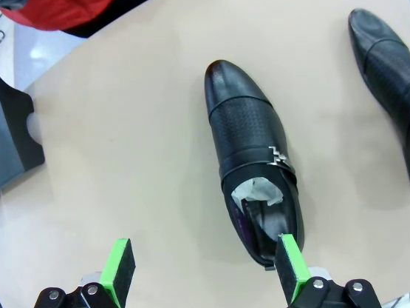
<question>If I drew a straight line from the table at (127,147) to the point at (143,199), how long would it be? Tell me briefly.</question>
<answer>It comes to 8.7 centimeters.</answer>
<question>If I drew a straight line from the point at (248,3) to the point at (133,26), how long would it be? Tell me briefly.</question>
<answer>It comes to 20.1 centimeters.</answer>
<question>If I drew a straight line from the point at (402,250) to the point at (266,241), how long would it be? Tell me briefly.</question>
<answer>It comes to 22.0 centimeters.</answer>
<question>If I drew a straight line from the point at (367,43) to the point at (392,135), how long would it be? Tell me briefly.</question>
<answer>It comes to 12.8 centimeters.</answer>
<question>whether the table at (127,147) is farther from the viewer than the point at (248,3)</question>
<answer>yes</answer>
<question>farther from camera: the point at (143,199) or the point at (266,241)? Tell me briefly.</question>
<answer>The point at (143,199).</answer>
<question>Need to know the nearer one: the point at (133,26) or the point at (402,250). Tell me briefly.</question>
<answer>The point at (402,250) is closest.</answer>
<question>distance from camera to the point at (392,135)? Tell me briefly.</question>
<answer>Its depth is about 30.3 centimeters.</answer>
